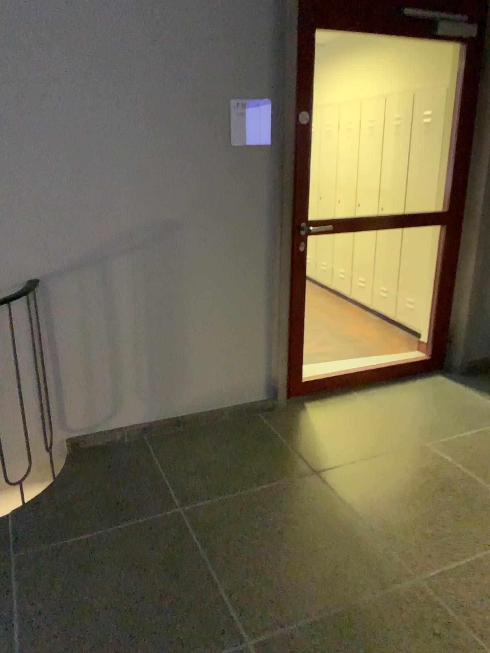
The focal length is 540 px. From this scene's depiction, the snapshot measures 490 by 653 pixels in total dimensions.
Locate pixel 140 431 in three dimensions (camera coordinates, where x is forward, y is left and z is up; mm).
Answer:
(2936, 563, -608)

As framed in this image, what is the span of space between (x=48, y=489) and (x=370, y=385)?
80.0 inches

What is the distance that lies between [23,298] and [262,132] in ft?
4.64

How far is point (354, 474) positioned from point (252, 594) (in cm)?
87

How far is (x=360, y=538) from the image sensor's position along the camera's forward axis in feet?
7.02

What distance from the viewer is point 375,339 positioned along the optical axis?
4363 mm

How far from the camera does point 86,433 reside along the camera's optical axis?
2.83 m

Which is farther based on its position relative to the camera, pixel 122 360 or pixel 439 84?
pixel 439 84

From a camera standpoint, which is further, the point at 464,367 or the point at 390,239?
the point at 390,239

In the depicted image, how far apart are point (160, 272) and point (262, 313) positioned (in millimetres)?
643

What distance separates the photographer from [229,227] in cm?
280

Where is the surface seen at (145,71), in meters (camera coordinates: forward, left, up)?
(2.42, 0.44, 1.11)

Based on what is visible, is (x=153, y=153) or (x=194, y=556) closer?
(x=194, y=556)

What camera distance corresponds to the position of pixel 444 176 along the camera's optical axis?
133 inches

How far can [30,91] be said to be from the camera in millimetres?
2271

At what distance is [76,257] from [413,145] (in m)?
2.82

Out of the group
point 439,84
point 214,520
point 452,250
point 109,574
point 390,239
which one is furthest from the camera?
point 390,239

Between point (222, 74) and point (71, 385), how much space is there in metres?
1.68

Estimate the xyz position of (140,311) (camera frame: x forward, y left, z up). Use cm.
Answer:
(274, 53, 4)

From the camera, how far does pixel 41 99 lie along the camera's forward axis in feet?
7.52

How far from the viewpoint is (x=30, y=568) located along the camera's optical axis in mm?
2004

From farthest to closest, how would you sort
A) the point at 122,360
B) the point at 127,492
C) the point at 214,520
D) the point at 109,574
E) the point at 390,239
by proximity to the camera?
the point at 390,239 > the point at 122,360 > the point at 127,492 > the point at 214,520 > the point at 109,574

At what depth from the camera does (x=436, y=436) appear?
2.89m
